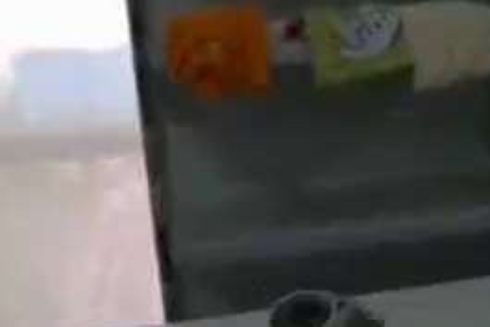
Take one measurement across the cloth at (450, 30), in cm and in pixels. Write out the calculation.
Physical size ≈ 15.7 cm
Endpoints: (445, 1), (461, 81)
Size in the image = √((461 − 445)² + (81 − 1)²) = 82 px
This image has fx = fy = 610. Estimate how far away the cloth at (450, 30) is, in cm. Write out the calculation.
Distance = focal length × physical size / size in the image = 610 × 15.7 / 82 = 116.8 cm
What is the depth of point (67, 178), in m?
1.65
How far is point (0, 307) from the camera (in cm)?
171.3
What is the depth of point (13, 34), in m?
1.54
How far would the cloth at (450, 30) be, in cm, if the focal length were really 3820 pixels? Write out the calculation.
Distance = focal length × physical size / size in the image = 3820 × 15.7 / 82 = 731.4 cm
